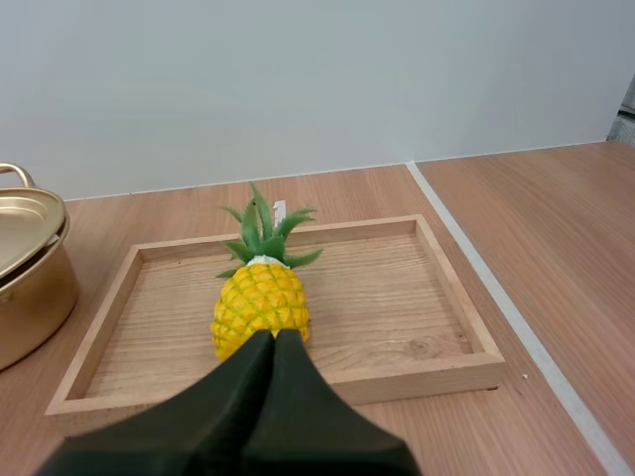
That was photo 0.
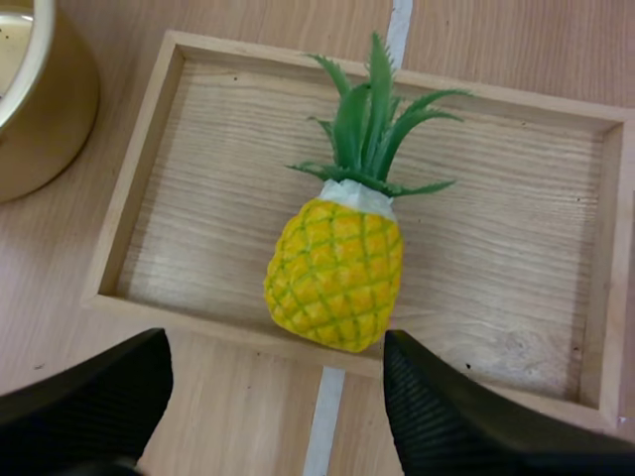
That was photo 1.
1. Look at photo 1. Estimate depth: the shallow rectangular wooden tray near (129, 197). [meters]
0.203 m
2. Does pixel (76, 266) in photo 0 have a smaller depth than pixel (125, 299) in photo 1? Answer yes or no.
no
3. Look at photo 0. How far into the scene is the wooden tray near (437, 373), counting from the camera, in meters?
0.219 m
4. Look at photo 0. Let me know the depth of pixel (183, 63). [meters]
0.387 m
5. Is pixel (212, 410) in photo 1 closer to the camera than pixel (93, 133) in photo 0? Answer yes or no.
yes
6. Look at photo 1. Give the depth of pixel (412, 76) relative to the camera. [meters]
0.205 m
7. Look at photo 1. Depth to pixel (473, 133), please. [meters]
0.214 m
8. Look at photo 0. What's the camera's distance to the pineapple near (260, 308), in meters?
0.211 m
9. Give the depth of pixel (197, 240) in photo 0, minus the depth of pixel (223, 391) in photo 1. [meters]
0.133 m
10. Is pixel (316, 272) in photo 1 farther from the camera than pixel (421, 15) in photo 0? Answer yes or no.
no
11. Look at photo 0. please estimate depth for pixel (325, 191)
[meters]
0.442 m
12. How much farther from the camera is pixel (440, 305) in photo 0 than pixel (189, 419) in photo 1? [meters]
0.075 m
